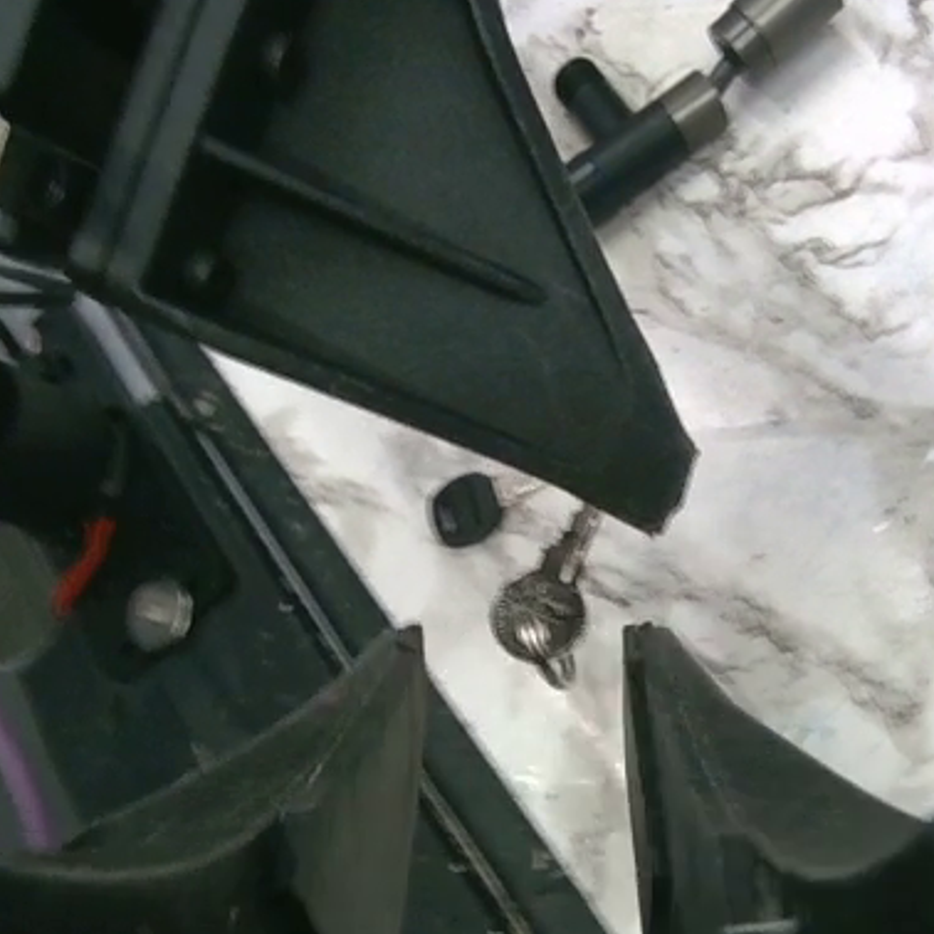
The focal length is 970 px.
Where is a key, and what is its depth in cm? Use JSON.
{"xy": [470, 505], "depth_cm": 35.5}
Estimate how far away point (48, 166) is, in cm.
11.4
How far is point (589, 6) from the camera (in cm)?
40.2
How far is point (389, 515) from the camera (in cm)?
37.4
